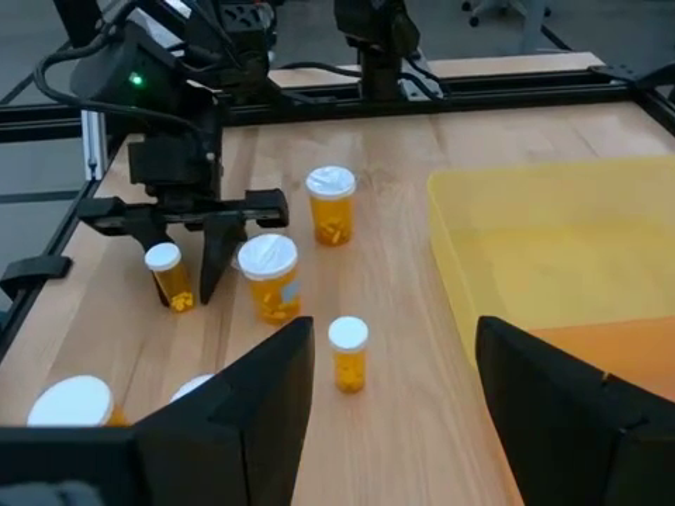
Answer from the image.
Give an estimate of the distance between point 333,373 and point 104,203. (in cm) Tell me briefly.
Estimated: 24.7 cm.

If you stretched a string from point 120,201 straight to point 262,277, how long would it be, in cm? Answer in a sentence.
I get 16.5 cm.

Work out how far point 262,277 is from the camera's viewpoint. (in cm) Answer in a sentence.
It's 34.2 cm away.

